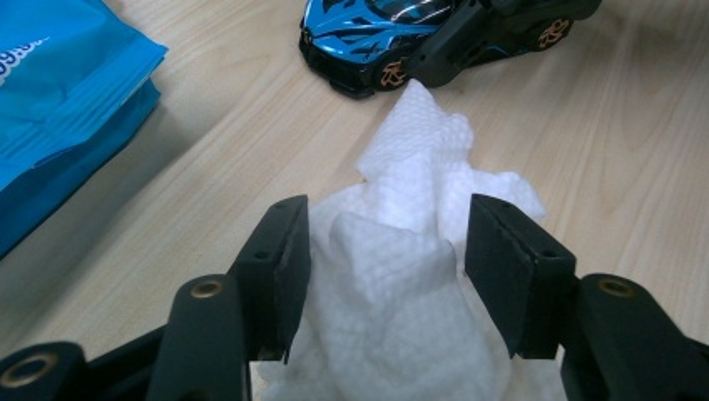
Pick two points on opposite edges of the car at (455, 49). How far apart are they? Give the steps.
True size: about 13.0 cm
Edges: (300, 49), (545, 49)
Apparent size = 545 - 300 = 245 px
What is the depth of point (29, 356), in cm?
5.2
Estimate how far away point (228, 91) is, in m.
0.17
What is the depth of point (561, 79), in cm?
18.4
